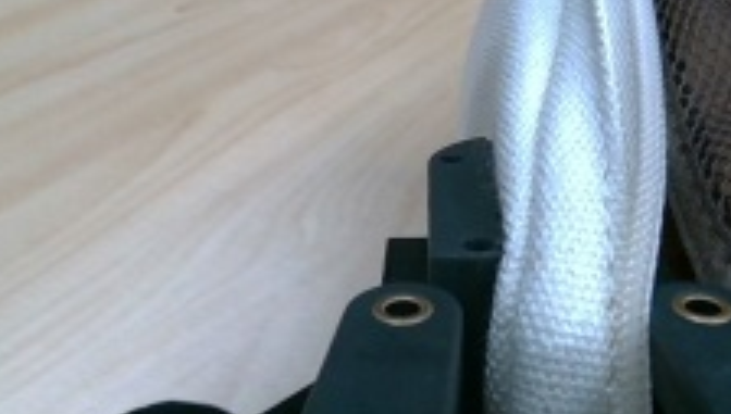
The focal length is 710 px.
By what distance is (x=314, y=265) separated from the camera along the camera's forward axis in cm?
26.4

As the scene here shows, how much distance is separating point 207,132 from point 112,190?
0.153 ft

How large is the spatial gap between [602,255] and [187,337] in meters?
0.182

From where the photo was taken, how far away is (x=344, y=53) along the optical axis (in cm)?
35.2

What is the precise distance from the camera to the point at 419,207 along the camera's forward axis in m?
0.289

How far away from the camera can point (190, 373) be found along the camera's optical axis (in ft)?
0.757

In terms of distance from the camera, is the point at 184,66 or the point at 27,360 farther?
the point at 184,66

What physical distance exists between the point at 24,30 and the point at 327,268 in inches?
7.21

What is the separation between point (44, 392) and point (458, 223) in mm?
177

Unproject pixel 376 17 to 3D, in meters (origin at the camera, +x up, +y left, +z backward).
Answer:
(0.100, -0.007, -0.377)

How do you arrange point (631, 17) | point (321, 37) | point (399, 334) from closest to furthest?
point (399, 334) < point (631, 17) < point (321, 37)

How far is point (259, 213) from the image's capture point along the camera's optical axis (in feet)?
0.913

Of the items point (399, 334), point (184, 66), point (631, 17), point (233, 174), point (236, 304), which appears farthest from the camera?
point (184, 66)

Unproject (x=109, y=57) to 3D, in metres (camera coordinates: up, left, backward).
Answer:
(0.066, 0.111, -0.329)

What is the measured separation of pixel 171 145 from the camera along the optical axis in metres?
0.297

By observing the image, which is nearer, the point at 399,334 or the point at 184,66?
the point at 399,334

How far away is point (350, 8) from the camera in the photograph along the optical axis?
0.380m

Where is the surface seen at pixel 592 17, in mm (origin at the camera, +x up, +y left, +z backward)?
(27, -32, -97)

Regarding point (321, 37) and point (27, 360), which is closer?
point (27, 360)

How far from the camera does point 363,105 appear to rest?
0.328 metres

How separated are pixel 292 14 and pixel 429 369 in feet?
1.062

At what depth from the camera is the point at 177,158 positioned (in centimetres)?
29.2

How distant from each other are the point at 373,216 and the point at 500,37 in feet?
0.581
